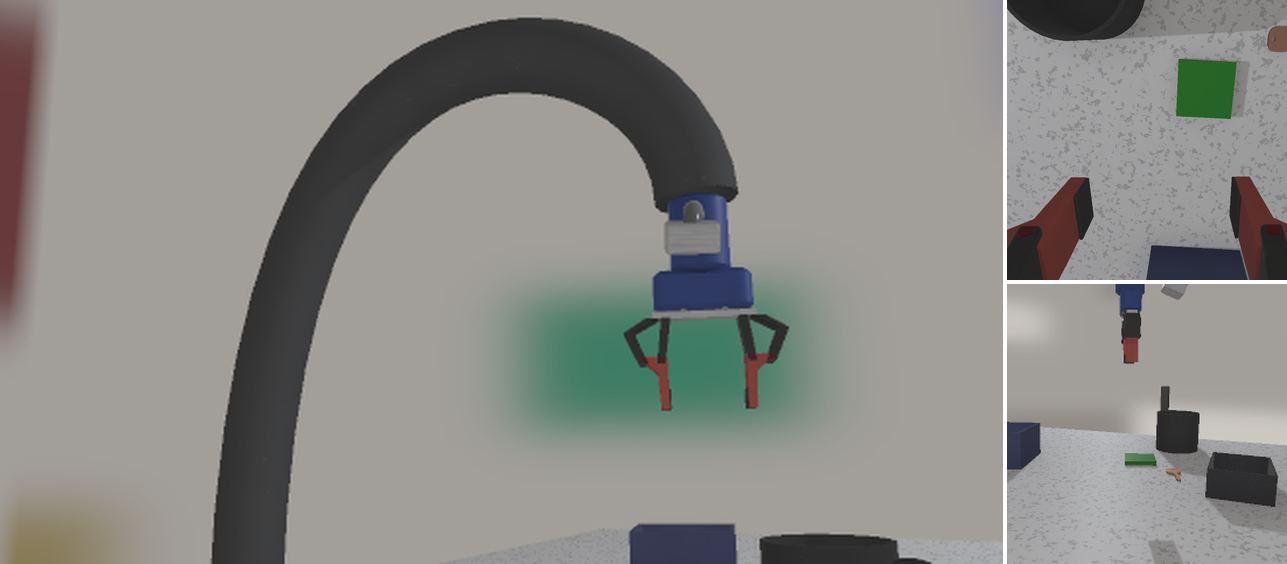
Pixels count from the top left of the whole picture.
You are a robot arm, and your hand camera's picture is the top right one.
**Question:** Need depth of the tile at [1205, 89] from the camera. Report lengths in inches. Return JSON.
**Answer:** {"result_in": 10.9}

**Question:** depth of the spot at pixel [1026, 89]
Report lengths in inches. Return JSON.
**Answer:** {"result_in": 12.0}

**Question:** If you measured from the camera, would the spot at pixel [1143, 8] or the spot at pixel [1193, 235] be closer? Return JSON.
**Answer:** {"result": "spot at pixel [1143, 8]"}

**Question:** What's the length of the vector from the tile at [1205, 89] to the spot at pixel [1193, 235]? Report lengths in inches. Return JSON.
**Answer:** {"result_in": 6.7}

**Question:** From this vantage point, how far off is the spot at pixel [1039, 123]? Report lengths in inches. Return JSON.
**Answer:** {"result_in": 12.4}

